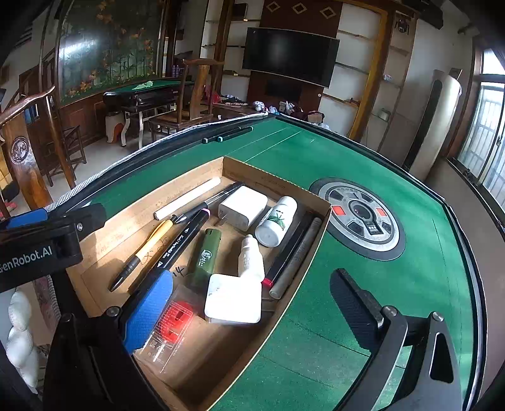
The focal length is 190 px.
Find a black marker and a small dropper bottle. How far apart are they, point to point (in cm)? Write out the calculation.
Black marker: at (183, 240), depth ≈ 21.1 cm
Small dropper bottle: at (251, 258), depth ≈ 19.5 cm
Offset across the image ≈ 7.9 cm
Depth offset = 21.1 − 19.5 = 1.6 cm
Straight-line distance = √(offset across the image² + depth offset²) = √(7.9² + 1.6²) = 8.1 cm
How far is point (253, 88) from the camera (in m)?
2.404
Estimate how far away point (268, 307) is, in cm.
17.8
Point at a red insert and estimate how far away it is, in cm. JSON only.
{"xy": [174, 319], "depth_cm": 14.8}
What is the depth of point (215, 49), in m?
2.180
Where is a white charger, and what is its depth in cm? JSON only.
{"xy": [243, 207], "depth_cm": 24.9}
